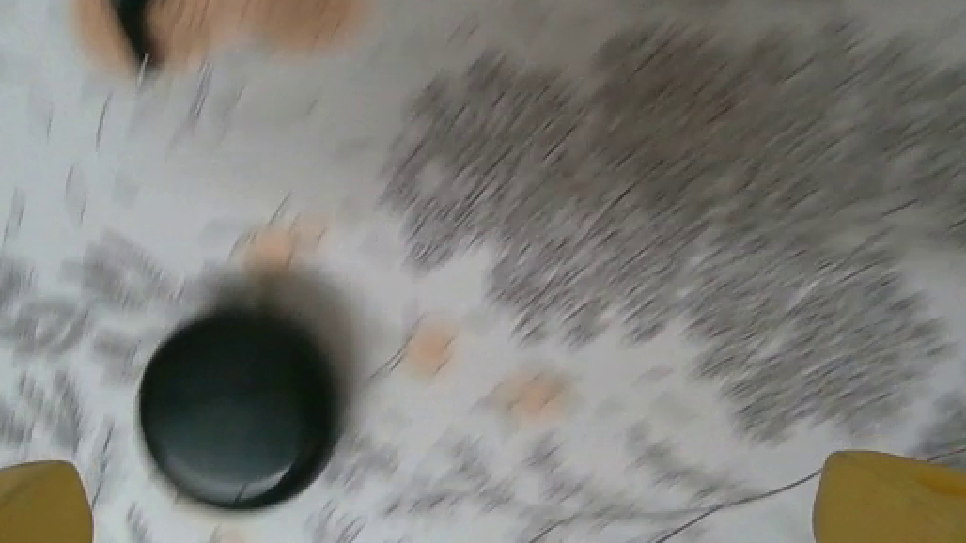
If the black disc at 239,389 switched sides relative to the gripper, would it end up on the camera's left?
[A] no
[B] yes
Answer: [A] no
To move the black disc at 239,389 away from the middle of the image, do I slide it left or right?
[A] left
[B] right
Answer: [A] left
